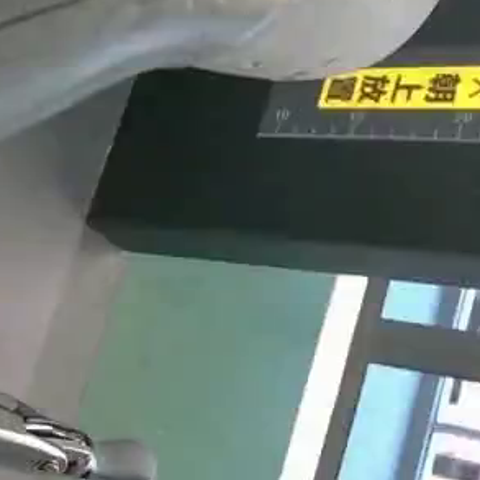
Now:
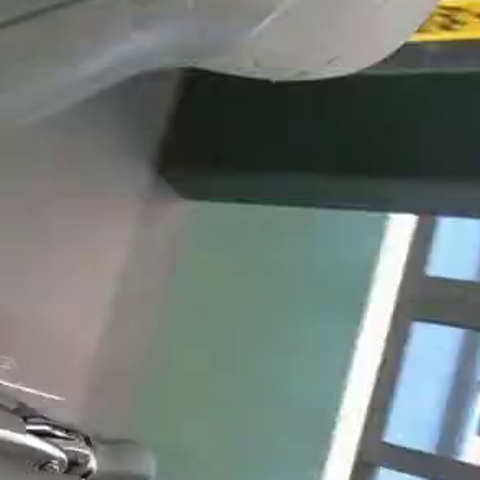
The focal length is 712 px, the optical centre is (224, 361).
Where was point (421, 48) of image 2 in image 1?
[345, 115]
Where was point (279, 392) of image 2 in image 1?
[221, 439]
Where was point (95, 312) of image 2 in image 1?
[25, 362]
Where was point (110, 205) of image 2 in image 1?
[43, 257]
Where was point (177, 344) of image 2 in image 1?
[113, 393]
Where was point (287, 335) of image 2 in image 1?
[230, 382]
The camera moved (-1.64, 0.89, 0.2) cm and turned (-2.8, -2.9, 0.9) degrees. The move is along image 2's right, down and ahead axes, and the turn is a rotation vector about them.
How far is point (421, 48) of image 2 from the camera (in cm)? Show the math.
In image 1: (345, 115)
Lens distortion: small
With the camera's turn undone = (345, 115) rotated by (2.8, 2.9, -0.9) degrees = (381, 70)
Disparity in x = 381 - 421 = -40 px
Pixels from centre = 381 - 224 = 157 px
Depth = (focal length * move right - pixels from centre * move ahead) / disparity = (712 * (-1.64) - 157 * 0.2) / (-40) = (-1167.68 - 31.4) / (-40) = -1199.08 / (-40) = 30.0 cm
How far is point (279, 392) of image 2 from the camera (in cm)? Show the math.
In image 1: (221, 439)
Lens distortion: small
With the camera's turn undone = (221, 439) rotated by (2.8, 2.9, -0.9) degrees = (258, 404)
Disparity in x = 258 - 279 = -21 px
Pixels from centre = 258 - 224 = 34 px
Depth = (focal length * move right - pixels from centre * move ahead) / disparity = (712 * (-1.64) - 34 * 0.2) / (-21) = (-1167.68 - 6.8) / (-21) = -1174.48 / (-21) = 55.9 cm
